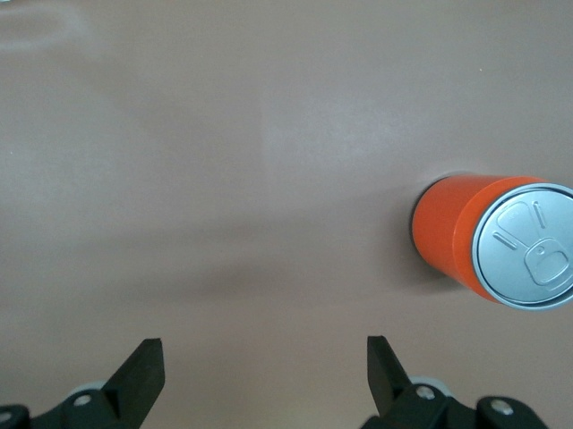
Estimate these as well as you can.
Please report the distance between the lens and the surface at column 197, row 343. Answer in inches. 26.3
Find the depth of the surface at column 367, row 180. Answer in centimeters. 62.0
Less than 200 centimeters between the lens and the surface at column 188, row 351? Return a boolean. true
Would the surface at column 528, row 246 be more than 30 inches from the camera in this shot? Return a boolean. false
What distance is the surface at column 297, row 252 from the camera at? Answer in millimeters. 641
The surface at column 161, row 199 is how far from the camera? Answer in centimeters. 62.9
